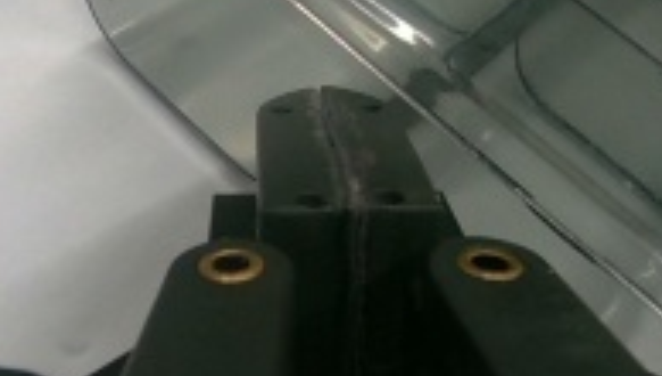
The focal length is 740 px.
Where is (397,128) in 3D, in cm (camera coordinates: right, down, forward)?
(0.9, -0.8, 10.2)

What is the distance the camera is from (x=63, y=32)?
0.143 metres

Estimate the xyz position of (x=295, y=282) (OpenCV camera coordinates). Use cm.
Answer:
(-0.4, 0.9, 7.3)

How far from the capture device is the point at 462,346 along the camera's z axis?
6.6 cm

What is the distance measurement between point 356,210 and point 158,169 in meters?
0.062

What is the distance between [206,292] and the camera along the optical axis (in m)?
0.070

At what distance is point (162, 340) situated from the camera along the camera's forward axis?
0.063 meters

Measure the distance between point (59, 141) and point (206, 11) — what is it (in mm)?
37

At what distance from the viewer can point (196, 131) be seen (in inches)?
5.35

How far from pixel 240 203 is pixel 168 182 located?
40 mm

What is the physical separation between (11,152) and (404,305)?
0.263 ft

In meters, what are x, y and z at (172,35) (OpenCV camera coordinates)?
(-0.030, -0.029, 0.139)

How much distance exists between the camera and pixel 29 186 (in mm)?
124

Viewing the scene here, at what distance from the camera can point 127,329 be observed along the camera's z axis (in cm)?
11.6

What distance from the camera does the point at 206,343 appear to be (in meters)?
0.063

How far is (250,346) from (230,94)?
0.080 m

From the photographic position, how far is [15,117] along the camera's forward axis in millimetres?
130
